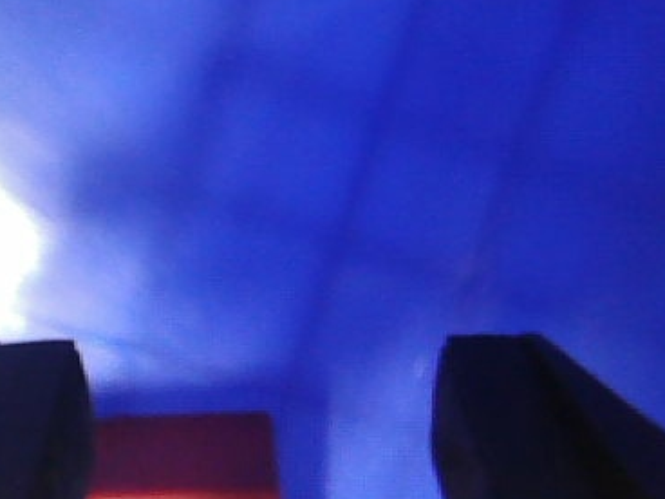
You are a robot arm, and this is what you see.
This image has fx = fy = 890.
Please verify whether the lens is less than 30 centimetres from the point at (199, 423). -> yes
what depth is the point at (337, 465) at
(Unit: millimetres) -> The depth is 190 millimetres.
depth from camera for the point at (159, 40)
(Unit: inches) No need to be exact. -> Looks like 6 inches.
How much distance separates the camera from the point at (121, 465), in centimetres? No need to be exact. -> It's 18 centimetres away.
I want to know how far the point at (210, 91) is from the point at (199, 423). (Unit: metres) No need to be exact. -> approx 0.08 metres
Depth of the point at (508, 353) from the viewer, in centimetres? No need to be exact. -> It's roughly 11 centimetres from the lens.
